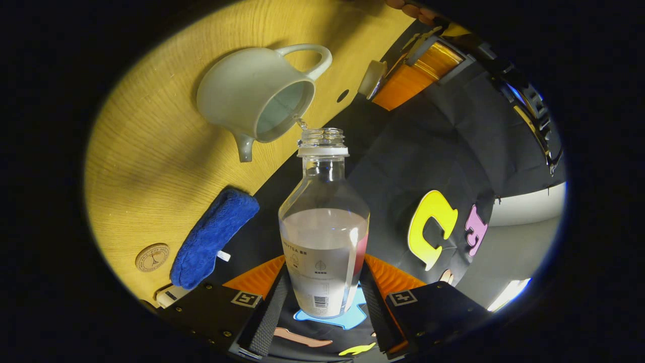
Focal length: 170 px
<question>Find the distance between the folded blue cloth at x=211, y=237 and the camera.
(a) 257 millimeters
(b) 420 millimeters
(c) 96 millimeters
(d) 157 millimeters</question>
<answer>a</answer>
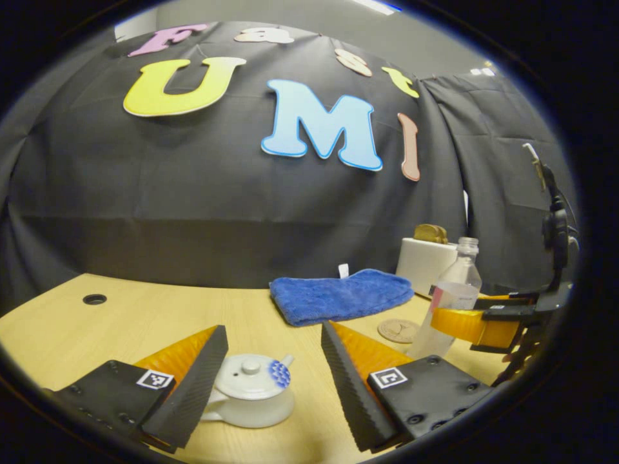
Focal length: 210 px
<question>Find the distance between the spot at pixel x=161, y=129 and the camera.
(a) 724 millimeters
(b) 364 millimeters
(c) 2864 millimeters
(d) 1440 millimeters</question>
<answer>b</answer>
